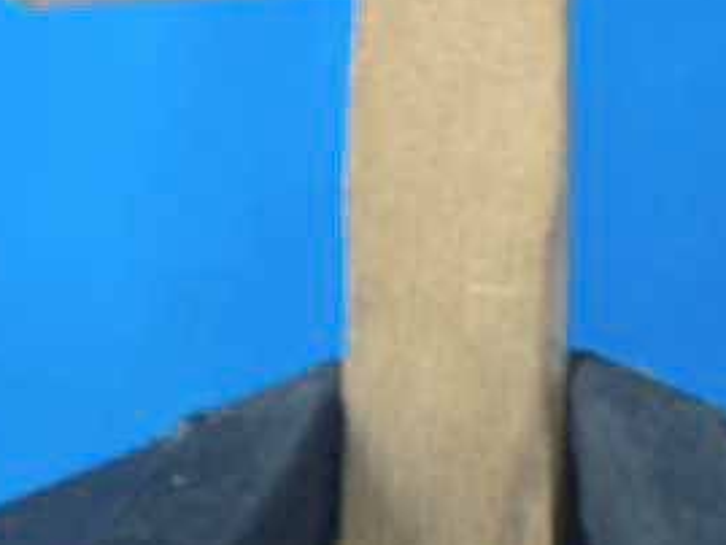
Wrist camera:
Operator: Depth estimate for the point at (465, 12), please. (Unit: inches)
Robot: About 5.8 in.
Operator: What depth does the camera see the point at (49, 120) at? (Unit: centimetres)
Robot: About 29.7 cm.
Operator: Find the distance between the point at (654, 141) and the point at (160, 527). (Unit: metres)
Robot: About 0.191 m.
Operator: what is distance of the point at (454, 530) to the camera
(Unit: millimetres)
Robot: About 135 mm.
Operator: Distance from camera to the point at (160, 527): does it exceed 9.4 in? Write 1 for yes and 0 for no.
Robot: 0
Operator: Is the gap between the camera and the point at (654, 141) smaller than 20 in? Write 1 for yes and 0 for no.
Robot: 1
